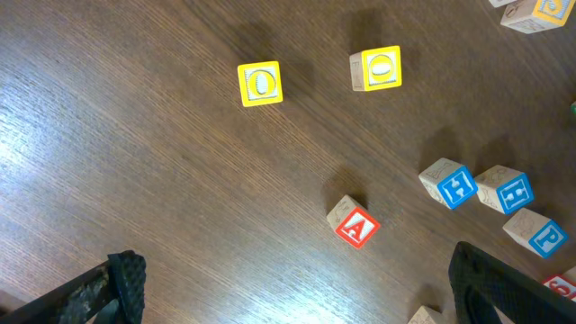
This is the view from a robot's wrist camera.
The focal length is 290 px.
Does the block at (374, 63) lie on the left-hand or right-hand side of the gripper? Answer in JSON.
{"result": "right"}

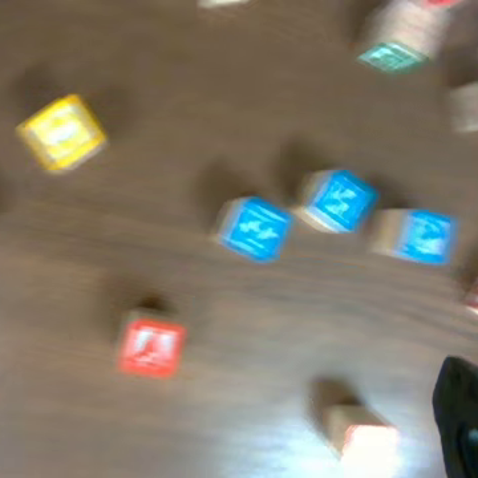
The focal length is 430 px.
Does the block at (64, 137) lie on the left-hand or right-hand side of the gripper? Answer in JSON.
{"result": "left"}

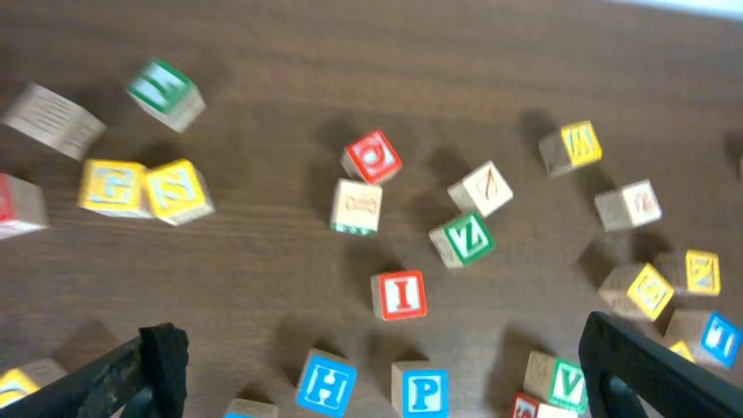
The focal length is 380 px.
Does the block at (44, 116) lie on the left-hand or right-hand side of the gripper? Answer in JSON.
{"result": "left"}

